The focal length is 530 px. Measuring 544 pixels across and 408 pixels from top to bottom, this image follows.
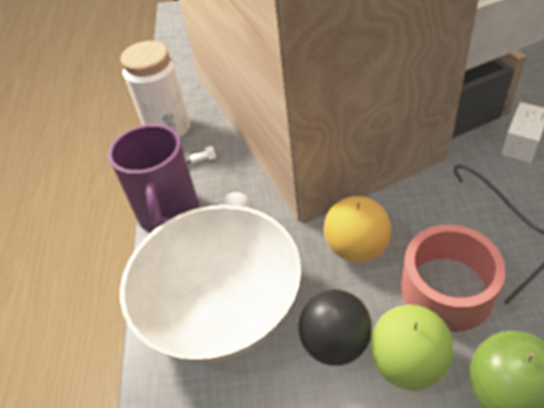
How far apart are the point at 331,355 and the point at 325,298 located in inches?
1.86

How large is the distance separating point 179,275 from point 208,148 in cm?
18.6

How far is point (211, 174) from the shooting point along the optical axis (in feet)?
2.200

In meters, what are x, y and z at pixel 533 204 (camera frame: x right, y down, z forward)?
(0.299, 0.000, 0.588)

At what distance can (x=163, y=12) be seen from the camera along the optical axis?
0.945 m

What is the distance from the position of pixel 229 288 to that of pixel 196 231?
6.8 centimetres

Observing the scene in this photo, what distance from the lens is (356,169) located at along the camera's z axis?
57.9 centimetres

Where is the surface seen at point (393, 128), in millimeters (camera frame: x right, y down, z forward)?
(130, -81, 560)

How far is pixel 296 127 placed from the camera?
496 millimetres

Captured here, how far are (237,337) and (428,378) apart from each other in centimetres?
18.2

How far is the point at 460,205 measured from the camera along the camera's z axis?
598 millimetres

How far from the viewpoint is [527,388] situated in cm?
39.4

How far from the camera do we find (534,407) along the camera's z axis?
0.393 meters

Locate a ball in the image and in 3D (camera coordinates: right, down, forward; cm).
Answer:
(335,327), at (5.4, 10.3, 44.9)

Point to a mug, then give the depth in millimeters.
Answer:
(157,180), 552 millimeters

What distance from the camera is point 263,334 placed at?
454 mm

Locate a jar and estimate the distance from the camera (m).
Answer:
(155, 86), 0.646 m
